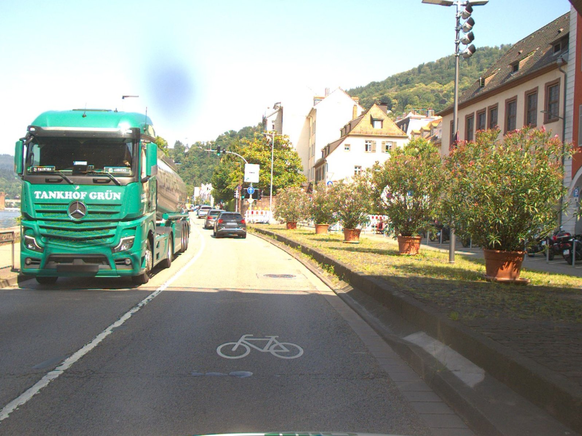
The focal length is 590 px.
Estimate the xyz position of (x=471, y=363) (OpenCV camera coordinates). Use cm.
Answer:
(168, 129, 550)

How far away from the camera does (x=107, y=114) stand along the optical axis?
12.6 m

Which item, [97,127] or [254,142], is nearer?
[97,127]

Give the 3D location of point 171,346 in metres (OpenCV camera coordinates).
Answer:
(-1.42, 1.45, 6.97)

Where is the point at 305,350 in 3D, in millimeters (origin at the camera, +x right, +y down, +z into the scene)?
(164, 1471, 6856)

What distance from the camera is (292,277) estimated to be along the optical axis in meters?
14.9

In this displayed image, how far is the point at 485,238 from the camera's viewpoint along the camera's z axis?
12.1 meters

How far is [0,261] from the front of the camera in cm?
1651

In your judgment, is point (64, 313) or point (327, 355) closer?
point (327, 355)

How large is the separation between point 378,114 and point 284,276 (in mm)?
59887

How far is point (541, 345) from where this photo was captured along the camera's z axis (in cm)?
530

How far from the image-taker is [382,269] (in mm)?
12626

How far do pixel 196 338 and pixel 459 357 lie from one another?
3.32 m

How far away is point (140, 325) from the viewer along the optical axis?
8.16 metres

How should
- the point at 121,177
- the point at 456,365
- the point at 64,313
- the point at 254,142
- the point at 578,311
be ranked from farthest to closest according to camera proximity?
1. the point at 254,142
2. the point at 121,177
3. the point at 64,313
4. the point at 578,311
5. the point at 456,365

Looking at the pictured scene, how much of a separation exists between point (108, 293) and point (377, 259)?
7.24 m

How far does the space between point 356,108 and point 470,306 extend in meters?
74.2

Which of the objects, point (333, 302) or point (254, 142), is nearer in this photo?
point (333, 302)

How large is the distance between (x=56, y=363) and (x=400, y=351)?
3.75m

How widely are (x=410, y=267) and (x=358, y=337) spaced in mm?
6007

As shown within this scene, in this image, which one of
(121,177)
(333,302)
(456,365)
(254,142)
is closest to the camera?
(456,365)

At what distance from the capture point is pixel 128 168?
13.0 meters

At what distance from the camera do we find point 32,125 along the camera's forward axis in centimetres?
1183
